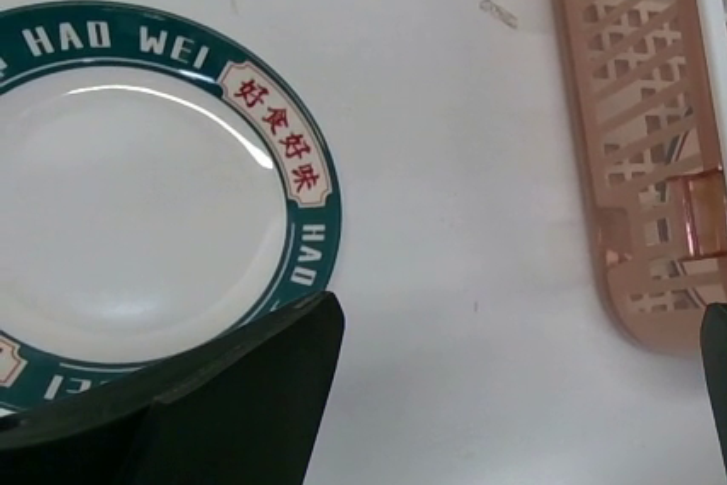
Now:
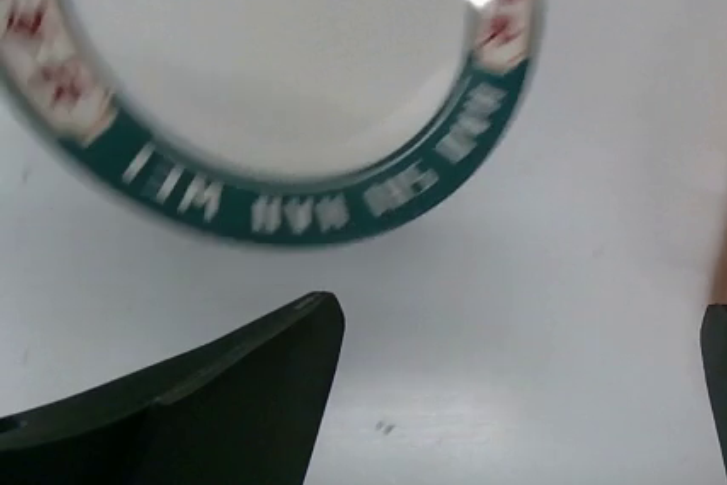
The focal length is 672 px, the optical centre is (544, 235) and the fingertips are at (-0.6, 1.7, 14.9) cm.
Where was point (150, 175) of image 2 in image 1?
[66, 389]
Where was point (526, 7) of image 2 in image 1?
[316, 154]
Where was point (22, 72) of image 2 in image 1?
out of view
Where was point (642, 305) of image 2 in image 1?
[536, 332]
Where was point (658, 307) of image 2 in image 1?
[552, 328]
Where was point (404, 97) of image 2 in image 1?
[251, 254]
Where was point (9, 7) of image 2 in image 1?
out of view
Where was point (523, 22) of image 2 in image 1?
[318, 166]
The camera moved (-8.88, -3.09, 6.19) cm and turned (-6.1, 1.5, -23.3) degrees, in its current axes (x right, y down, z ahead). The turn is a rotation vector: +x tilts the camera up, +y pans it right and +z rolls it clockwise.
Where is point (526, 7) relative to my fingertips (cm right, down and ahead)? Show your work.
Same point in image 1: (316, 154)
Lens distortion: small
Corrected for the turn = (316, 154) rotated by (6.1, -1.5, 23.3) degrees = (358, -10)
Disparity in x = 358 − 526 = -168 px
Pixels from centre = 358 − 544 = -186 px
Depth = (focal length × move right − pixels from centre × move ahead) / disparity = (672 × (-8.88) − (-186) × 6.19) / (-168) = (-5967.36 − (-1151.34)) / (-168) = -4816.02 / (-168) = 28.7 cm
Right of the camera = (x − centre x) × depth / focal length = (526 − 544) × 28.7 / 672 = -0.8 cm
Down from the camera = (y − centre y) × depth / focal length = (7 − 235) × 28.7 / 672 = -9.7 cm
Offset = (right, down, depth) − fingertips = (-0.8, -9.7, 28.7) − (-0.6, 1.7, 14.9) = (-0.2, -11.4, 13.8) cm
Is that point where the fingertips would close? no
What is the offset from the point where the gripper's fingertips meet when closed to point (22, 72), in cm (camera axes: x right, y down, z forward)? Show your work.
Same point in image 1: out of view, so can't triangulate
Depth ≈ 20.1 cm
Right of the camera ≈ -15.9 cm
Down from the camera ≈ -5.0 cm
Offset = (right, down, depth) − fingertips = (-15.9, -5.0, 20.1) − (-0.6, 1.7, 14.9) = (-15.3, -6.7, 5.2) cm
Is that point where the fingertips would close? no
